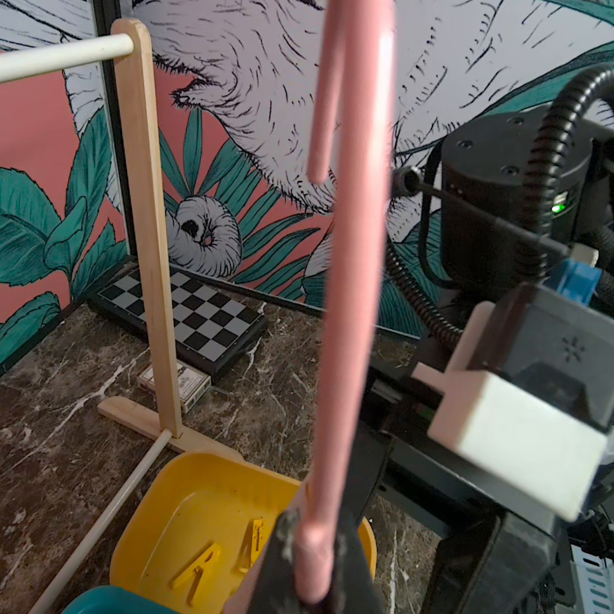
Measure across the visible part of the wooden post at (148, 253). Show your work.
True size ~ 43.1 cm
Edge pixels: (129, 19), (163, 427)
Size in pixels = sqrt((163 - 129)**2 + (427 - 19)**2) = 409 px
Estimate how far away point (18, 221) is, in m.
0.65
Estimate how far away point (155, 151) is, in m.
0.36
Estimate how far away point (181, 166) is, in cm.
83.5
